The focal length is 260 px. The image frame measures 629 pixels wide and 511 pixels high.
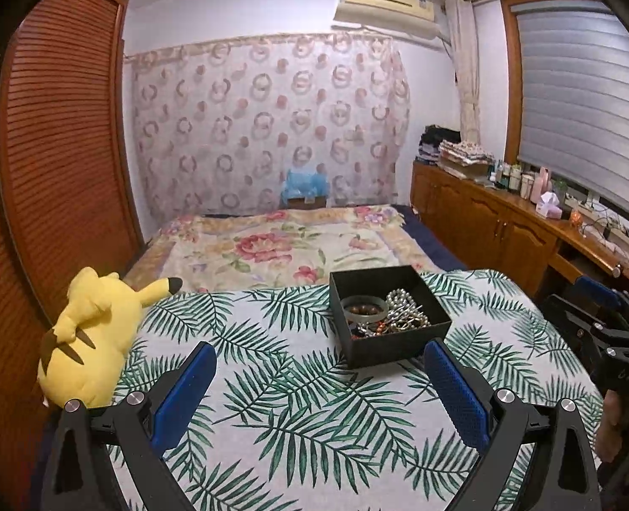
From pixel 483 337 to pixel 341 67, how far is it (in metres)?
2.14

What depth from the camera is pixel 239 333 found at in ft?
1.10

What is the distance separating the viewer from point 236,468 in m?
0.18

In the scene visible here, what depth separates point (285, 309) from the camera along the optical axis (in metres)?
0.38

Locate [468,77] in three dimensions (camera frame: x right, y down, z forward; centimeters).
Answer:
(124.5, -149.2, 147.3)

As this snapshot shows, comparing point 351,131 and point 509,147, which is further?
point 351,131

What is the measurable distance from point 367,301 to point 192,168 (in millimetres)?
2018

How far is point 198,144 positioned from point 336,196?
4.102ft

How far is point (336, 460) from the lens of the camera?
0.19 metres

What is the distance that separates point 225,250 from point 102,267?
0.59 metres

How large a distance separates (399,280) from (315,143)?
6.148ft

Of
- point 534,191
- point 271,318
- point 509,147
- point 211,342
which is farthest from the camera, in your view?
point 509,147

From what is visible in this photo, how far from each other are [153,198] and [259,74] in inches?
53.42

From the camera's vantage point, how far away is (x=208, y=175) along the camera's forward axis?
1940mm

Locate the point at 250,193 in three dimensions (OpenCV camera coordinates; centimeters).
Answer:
(-53.1, -52.3, 208.0)

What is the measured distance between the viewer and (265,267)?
1008 millimetres

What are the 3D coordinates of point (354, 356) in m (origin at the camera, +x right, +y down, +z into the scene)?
(0.044, 0.112, 0.270)

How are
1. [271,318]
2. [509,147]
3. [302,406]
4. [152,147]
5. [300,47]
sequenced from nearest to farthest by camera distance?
[302,406] → [271,318] → [509,147] → [300,47] → [152,147]

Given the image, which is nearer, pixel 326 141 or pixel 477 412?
pixel 477 412

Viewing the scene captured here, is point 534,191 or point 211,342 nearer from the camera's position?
point 211,342

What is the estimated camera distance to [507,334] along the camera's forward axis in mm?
306

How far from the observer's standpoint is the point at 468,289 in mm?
407

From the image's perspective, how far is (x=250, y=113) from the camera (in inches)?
70.11
